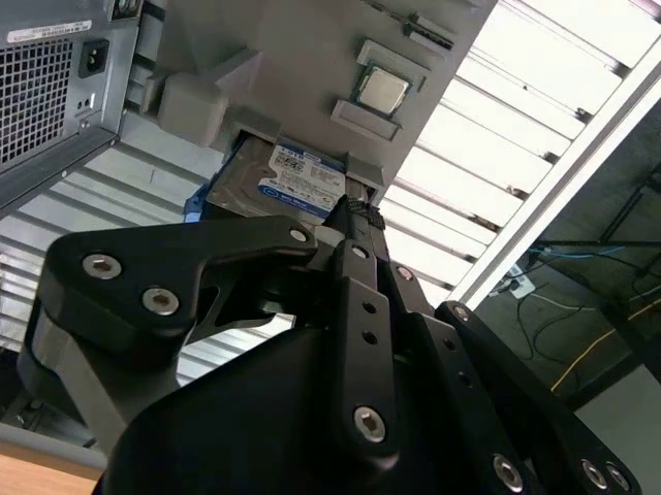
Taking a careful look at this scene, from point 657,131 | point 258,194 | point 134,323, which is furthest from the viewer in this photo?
point 657,131

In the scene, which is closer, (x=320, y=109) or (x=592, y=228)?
(x=320, y=109)

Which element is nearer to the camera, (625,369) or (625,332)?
(625,332)

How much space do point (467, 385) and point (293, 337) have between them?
0.037 metres

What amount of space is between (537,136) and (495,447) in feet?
1.121

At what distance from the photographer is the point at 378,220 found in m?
0.163

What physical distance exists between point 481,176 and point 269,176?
20.4 centimetres

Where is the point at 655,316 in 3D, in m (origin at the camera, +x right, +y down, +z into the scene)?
(1.143, 0.247, 1.416)

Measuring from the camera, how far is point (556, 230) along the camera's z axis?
1.324m

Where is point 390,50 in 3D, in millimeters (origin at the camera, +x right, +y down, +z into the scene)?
(47, -148, 307)

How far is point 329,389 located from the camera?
0.223ft

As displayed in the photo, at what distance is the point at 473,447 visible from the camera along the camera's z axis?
2.63 inches

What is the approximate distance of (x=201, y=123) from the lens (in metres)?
0.207

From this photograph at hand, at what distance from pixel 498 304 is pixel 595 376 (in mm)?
598

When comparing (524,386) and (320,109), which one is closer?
(524,386)

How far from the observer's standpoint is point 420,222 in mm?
397

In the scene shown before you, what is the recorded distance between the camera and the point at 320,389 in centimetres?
7.3

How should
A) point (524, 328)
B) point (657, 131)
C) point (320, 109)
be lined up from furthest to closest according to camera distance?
point (524, 328) → point (657, 131) → point (320, 109)

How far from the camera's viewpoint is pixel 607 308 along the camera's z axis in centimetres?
142.5

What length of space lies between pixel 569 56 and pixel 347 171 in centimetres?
19.3

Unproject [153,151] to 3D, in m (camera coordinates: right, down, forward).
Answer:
(-0.158, -0.086, 0.369)

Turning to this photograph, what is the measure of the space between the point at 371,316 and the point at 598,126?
35.1cm

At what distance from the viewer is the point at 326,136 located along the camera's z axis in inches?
13.67
